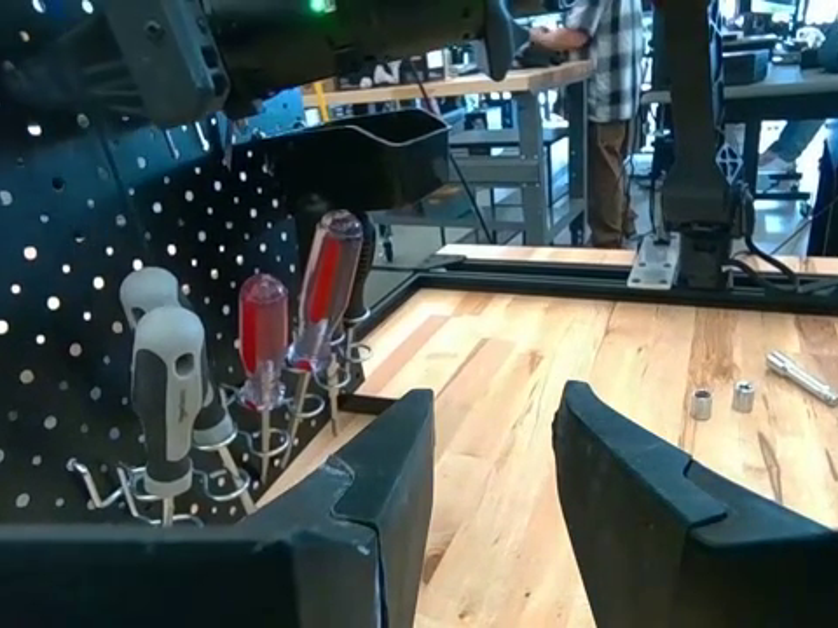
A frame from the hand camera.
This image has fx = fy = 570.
**If a second camera were placed far out along the first camera's view direction, facing back at it, which object would it see as closer, the small silver socket at pixel (700, 398) or the screwdriver at pixel (166, 395)?
(A) the screwdriver (B) the small silver socket**
B

**From the camera's view, does putting your hand on the left side of the screwdriver at pixel (166, 395) and pushing move the screwdriver at pixel (166, 395) toward the small silver socket at pixel (700, 398)?
(A) yes (B) no**
A

**With x increasing rightward, is the step dx from the screwdriver at pixel (166, 395) to the image centre positive?
(A) no (B) yes**
B

**Assuming identical actual sizes, which would cover fewer pixels: the small silver socket at pixel (700, 398) or the screwdriver at pixel (166, 395)?
(A) the screwdriver (B) the small silver socket**
B

